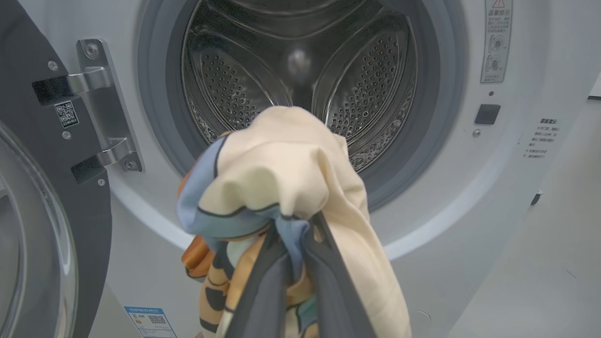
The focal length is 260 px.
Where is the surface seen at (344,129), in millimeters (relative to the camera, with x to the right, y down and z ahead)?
(104, -94, 630)

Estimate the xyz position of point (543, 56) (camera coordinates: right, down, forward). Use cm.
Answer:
(23.0, -10.6, 24.4)

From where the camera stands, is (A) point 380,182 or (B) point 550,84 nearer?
(B) point 550,84

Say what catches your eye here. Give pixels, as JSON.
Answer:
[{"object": "washing machine door", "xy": [8, 135]}, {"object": "clothes", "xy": [283, 172]}]

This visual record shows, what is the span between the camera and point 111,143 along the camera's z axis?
26.6 centimetres

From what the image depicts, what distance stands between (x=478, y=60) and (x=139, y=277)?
50.3 cm

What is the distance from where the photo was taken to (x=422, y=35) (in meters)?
0.260

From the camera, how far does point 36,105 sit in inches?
7.34

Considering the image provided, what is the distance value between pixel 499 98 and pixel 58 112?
1.350 feet

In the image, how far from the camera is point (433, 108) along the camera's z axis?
11.27 inches

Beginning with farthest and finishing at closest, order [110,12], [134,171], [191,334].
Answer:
[191,334] > [134,171] > [110,12]

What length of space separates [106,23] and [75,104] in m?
0.078

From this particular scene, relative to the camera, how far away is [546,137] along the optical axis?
0.264 meters

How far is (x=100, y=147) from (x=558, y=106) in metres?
0.445

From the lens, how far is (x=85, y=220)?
0.231 metres

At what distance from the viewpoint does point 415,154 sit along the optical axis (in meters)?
0.314

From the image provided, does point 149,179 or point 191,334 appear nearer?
point 149,179

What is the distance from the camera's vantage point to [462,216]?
32.1 cm
